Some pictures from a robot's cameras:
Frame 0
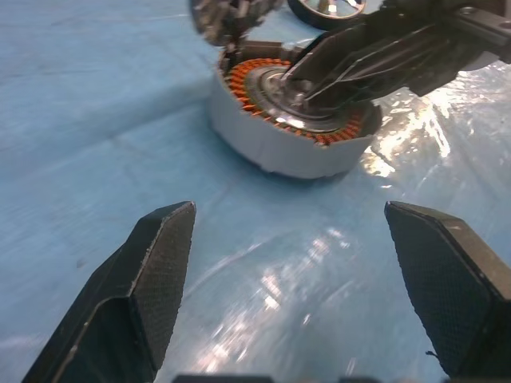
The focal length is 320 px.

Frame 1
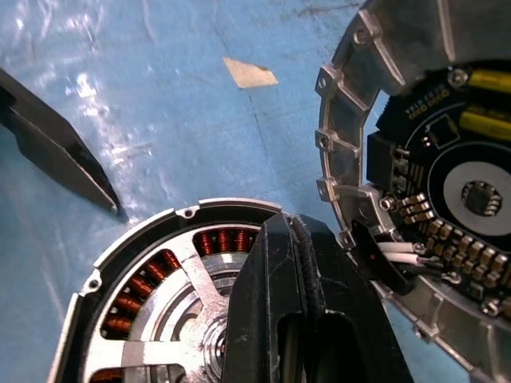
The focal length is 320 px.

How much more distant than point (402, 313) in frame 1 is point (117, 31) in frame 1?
9.3 centimeters
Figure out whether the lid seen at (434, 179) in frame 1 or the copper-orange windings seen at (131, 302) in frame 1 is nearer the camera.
the lid
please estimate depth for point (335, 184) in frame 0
17.5 centimeters
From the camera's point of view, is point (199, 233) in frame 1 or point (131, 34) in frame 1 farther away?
point (131, 34) in frame 1
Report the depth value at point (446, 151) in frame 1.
6.7 centimeters
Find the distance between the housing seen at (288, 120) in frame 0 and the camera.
15.1 centimeters
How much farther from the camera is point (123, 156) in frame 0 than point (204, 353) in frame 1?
5.5 centimeters
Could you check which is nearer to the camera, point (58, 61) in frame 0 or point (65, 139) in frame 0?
point (65, 139) in frame 0
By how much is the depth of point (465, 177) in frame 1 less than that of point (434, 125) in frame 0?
19.0 centimeters
